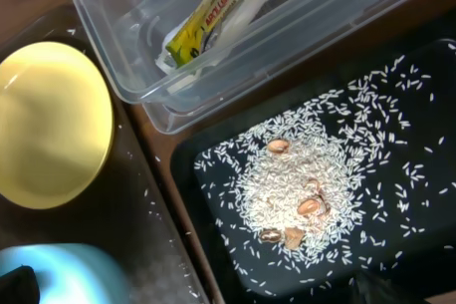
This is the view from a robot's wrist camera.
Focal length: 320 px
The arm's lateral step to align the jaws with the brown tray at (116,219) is 80mm left.
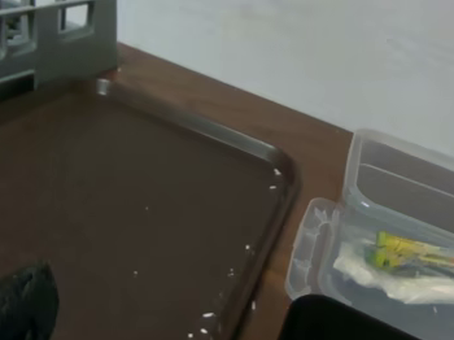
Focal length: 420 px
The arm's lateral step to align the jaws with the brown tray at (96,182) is 144mm left.
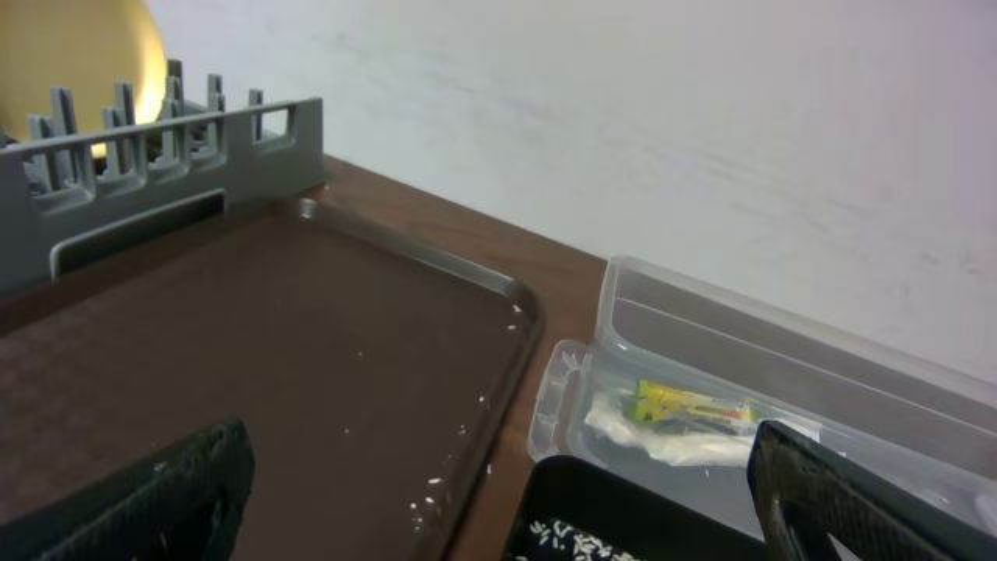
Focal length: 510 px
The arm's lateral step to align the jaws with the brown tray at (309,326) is 137mm left.
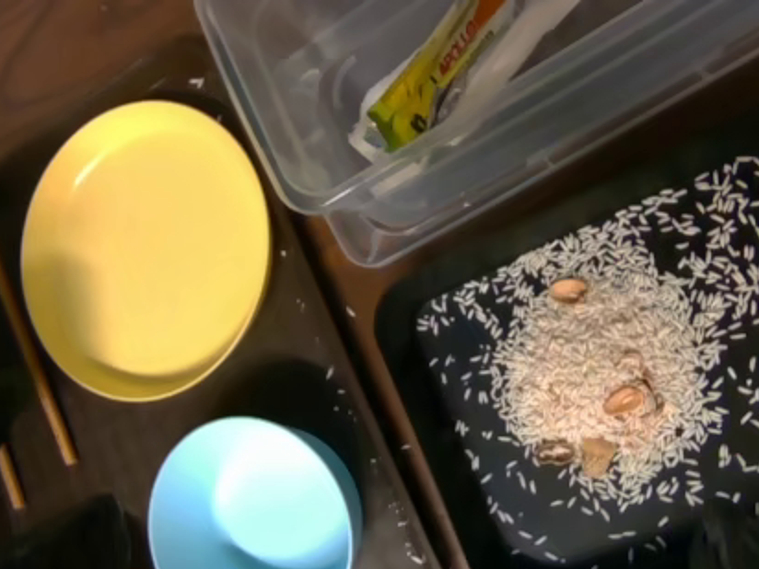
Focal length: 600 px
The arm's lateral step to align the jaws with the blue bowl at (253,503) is 89mm left.
